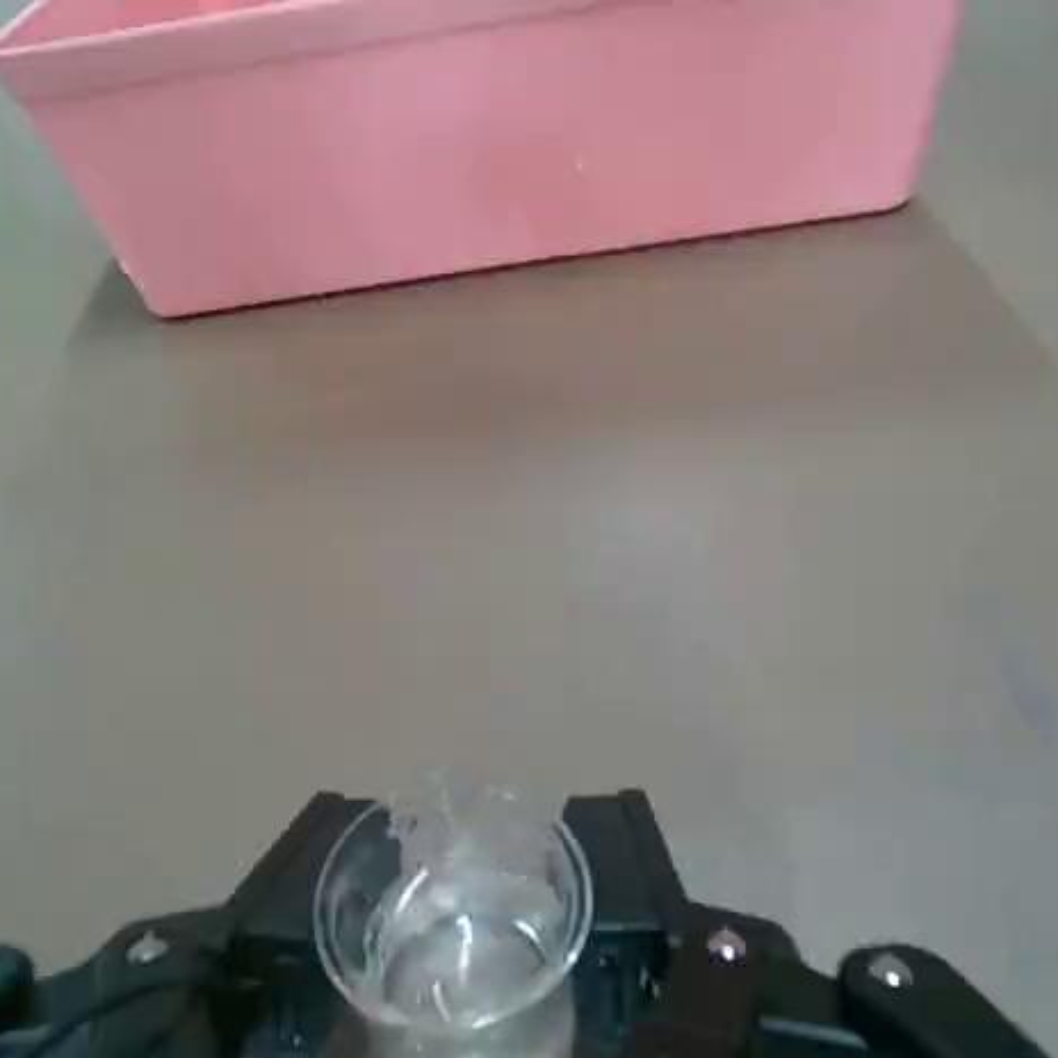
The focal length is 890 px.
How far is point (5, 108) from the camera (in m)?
0.574
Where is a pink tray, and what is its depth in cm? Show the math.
Position in the image: (479, 163)
Edge pixels: (58, 158), (920, 158)
Apparent span = 920 - 58 = 862 px
Physical span: about 30.1 cm
Distance = focal length * physical span / apparent span = 890 * 30.1 / 862 = 31.1 cm
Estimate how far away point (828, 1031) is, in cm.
9.2
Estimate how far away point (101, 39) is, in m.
0.268
